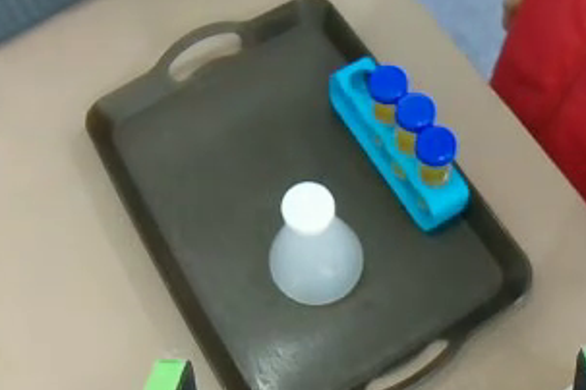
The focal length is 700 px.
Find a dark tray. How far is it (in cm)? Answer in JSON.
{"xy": [204, 180], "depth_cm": 66.6}
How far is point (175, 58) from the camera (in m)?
0.698
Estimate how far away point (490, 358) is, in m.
0.604
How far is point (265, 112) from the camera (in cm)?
70.0
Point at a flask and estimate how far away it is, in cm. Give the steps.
Position in the image: (314, 255)
Edge pixels: (271, 243), (360, 243)
Size in the image = 360 - 271 = 89 px
True size ~ 7.4 cm
Distance from the camera = focal length * true size / size in the image = 700 * 7.4 / 89 = 58.2 cm
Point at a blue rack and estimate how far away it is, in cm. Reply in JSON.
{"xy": [405, 161], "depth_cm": 61.7}
